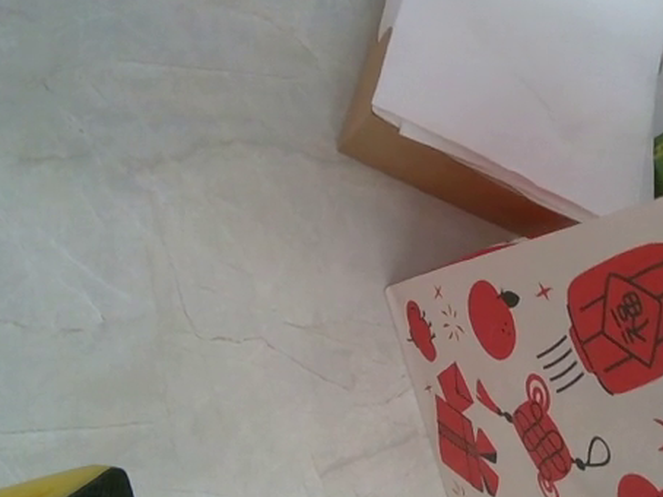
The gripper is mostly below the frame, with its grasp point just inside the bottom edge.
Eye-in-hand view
(1) is the gripper right of the white napkin seen at (x=527, y=41)
Yes or no?
Solution: no
(2) How far is it, along the gripper's heading, from the fingertips to the white napkin seen at (x=527, y=41)?
Solution: 0.33 metres
